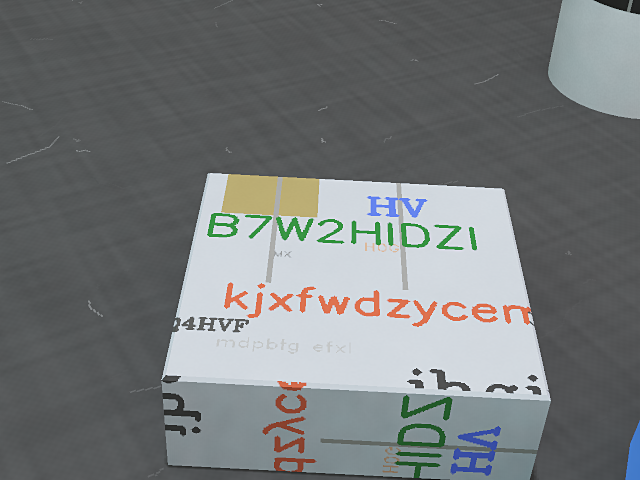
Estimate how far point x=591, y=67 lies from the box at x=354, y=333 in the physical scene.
Best guess: 0.188 m.

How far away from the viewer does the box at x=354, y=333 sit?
It's 0.215 m away.

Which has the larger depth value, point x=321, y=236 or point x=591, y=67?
Point x=591, y=67 lies farther out.

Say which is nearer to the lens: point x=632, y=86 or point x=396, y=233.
Point x=396, y=233, I think.

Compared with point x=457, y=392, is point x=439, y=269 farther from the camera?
Yep.

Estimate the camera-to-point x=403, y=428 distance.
Estimated at 0.209 m.

